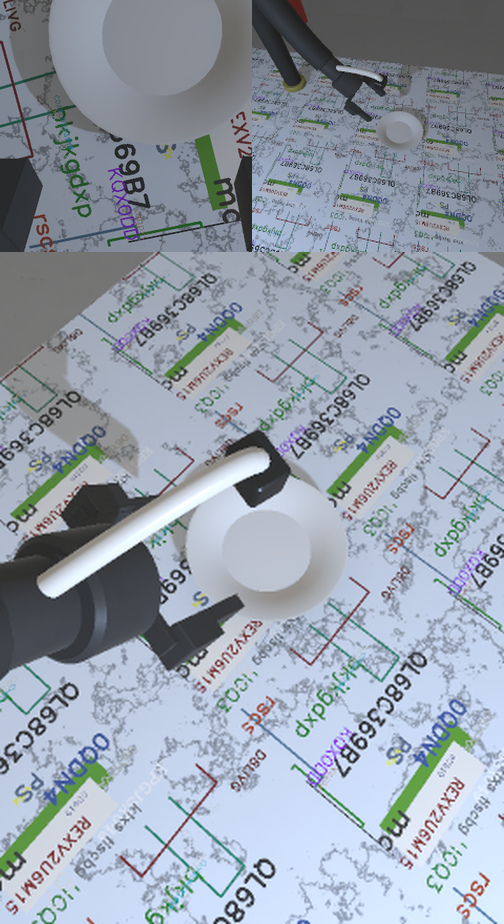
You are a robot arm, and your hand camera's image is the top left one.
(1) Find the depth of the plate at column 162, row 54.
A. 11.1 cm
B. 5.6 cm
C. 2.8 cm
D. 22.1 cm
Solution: D
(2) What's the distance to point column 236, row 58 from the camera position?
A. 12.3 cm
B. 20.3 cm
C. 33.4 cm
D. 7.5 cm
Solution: B
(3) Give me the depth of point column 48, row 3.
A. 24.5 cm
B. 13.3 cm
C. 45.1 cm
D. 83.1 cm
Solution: A
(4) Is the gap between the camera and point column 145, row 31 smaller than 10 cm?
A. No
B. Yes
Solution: A
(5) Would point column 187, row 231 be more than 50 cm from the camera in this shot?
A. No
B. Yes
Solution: A
